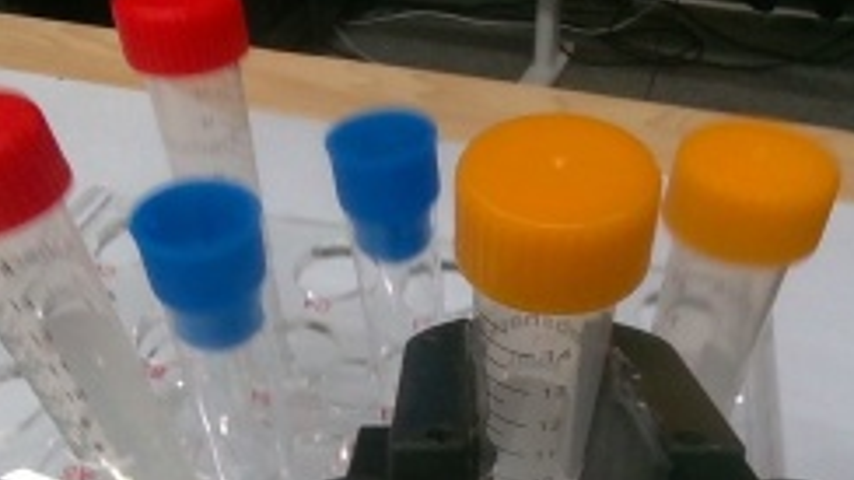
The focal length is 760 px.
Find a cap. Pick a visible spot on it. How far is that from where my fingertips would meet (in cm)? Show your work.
Where the fingertips would meet: pixel (517, 390), depth ≈ 11.2 cm
Cap: pixel (558, 176), depth ≈ 6.3 cm
Forward = object depth − fingertip depth = 6.3 − 11.2 = -4.9 cm
Right of the fingertips ≈ 0.0 cm
Down from the fingertips ≈ -2.0 cm
Straight-line distance = √(forward² + right² + down²) = √((-4.9)² + 0.0² + (-2.0)²) = 5.3 cm
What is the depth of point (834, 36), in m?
1.812
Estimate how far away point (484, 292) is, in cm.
6.8
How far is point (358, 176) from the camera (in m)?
0.108
